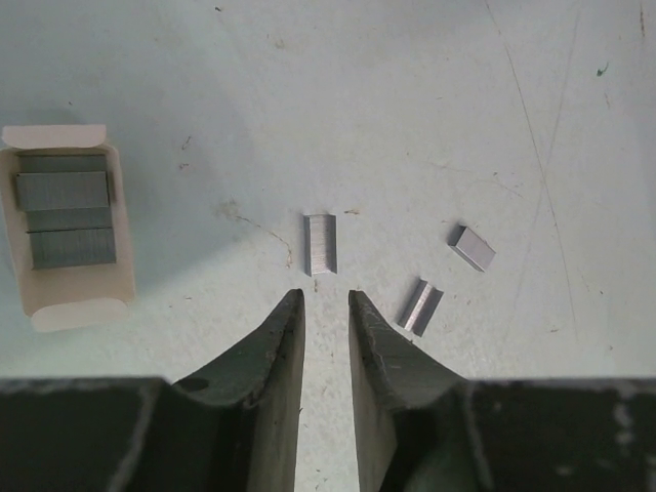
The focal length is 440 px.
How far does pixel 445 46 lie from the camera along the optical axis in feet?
0.695

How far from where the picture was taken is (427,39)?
0.207 metres

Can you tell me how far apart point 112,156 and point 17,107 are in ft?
0.108

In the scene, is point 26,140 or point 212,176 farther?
point 212,176

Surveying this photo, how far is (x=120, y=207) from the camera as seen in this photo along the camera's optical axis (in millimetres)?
157

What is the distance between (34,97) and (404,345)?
0.471 feet

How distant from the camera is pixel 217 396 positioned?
0.066m

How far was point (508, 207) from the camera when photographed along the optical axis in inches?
9.56

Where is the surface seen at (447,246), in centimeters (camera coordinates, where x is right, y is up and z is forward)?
(6.2, 0.0, 22.8)

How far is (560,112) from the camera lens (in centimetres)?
25.1

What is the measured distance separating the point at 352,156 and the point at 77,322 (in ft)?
0.415

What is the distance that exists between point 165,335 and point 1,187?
7.6 cm

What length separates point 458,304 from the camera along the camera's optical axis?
0.237 metres

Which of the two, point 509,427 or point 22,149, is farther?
point 22,149

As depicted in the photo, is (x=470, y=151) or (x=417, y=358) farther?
(x=470, y=151)

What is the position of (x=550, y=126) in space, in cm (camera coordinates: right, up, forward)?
(12.7, 6.8, 24.9)

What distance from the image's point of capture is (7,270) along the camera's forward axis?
0.149 m
